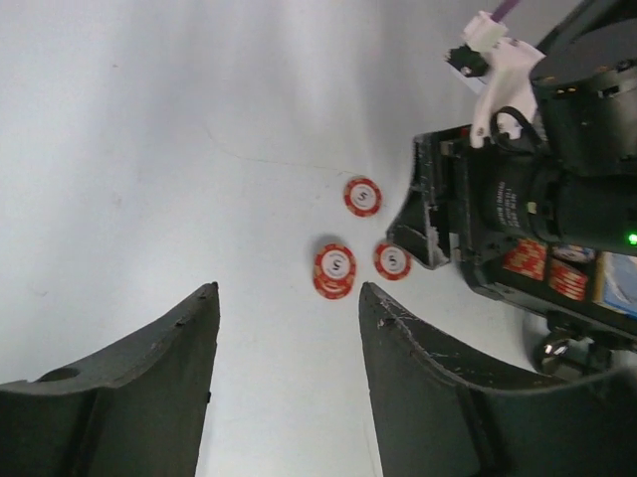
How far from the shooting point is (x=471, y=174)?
0.29 meters

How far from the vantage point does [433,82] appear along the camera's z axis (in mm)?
482

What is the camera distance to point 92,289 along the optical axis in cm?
33.4

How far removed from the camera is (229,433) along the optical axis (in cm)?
34.6

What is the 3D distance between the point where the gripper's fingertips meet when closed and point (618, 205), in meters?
0.19

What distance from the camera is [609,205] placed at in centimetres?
23.1

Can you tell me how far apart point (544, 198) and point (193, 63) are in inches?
12.64

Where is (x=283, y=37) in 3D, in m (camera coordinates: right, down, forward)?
(-0.037, -0.206, 0.434)

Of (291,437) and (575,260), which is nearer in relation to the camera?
(291,437)

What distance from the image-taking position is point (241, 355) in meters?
0.36

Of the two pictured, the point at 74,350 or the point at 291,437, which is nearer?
the point at 74,350

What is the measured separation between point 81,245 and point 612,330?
19.18 inches

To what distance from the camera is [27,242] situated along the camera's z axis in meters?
0.33

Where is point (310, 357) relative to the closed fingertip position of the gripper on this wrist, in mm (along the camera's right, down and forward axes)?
(3, 86, 231)

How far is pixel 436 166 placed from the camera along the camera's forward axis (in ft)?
0.99

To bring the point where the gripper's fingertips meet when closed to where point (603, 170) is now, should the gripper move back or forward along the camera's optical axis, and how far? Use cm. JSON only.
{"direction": "forward", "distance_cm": 6.9}

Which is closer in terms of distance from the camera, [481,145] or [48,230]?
[481,145]

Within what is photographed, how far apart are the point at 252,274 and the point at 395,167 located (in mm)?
186

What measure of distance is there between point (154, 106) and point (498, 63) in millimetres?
281

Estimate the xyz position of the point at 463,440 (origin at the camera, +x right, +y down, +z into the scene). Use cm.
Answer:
(2.0, 2.8, 5.9)

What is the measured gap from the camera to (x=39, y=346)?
314mm

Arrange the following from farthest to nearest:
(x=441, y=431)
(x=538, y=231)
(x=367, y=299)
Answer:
(x=538, y=231) → (x=367, y=299) → (x=441, y=431)

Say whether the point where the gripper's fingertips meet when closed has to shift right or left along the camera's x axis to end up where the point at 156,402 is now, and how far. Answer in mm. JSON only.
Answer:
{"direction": "left", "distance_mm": 19}

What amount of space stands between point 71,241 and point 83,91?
134 millimetres

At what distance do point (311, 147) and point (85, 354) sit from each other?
0.882 ft

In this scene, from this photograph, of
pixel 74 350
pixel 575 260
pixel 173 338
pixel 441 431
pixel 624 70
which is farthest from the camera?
pixel 575 260

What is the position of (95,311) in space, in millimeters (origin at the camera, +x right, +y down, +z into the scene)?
(-179, 59, 332)
